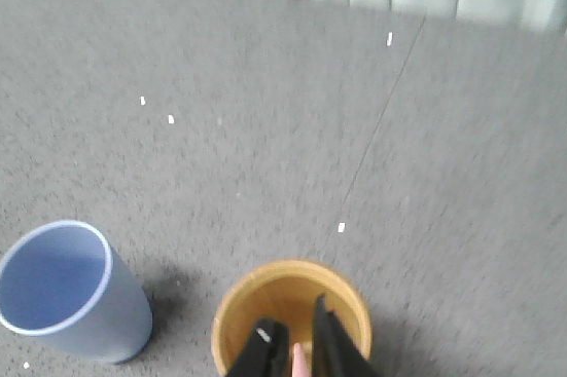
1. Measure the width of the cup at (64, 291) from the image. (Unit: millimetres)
77 millimeters
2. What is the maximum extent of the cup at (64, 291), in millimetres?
111 millimeters
